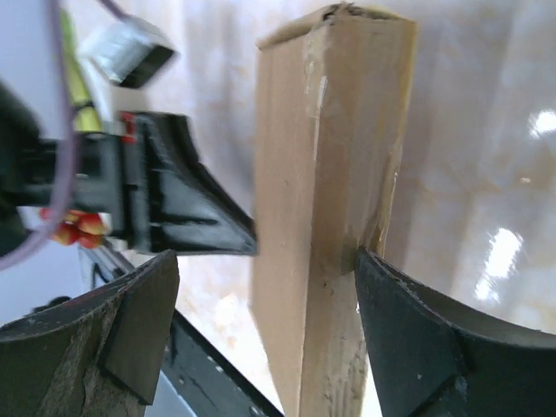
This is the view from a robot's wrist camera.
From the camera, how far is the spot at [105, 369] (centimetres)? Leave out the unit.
8.3
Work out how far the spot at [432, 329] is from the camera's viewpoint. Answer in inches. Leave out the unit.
3.0
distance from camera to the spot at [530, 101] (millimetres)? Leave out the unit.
153
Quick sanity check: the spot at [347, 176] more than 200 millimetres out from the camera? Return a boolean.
False
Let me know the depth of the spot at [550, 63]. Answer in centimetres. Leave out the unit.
14.6
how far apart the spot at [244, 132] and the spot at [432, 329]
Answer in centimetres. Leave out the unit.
24.2
